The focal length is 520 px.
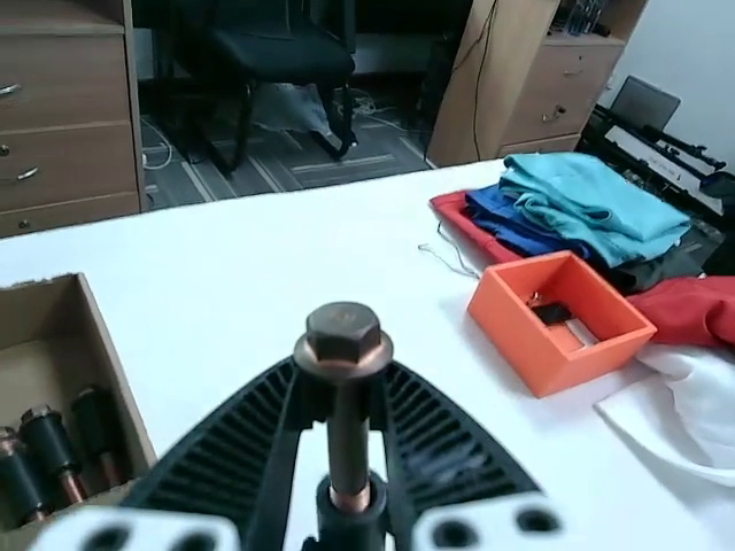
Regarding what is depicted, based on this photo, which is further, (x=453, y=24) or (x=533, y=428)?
(x=453, y=24)

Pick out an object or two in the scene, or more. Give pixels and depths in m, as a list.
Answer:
- box [109, 356]: 0.299 m
- copper bolt [342, 344]: 0.116 m

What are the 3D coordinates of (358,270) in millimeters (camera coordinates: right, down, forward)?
(-9, -4, 480)

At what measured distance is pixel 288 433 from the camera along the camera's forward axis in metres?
0.104

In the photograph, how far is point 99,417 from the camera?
30.1cm

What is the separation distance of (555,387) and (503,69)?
1.790 meters

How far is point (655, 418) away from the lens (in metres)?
0.408

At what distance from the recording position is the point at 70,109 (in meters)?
1.231

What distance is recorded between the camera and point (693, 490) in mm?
366

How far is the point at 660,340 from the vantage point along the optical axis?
1.391ft

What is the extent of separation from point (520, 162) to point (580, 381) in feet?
0.844

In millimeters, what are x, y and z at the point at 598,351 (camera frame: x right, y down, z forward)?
(172, 58, 388)

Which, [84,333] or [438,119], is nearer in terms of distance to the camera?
[84,333]

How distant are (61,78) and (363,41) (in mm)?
1724

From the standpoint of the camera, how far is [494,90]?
199.5 centimetres

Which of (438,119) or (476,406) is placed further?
(438,119)

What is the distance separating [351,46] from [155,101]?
2.776 ft

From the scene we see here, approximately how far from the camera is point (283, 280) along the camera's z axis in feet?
1.471
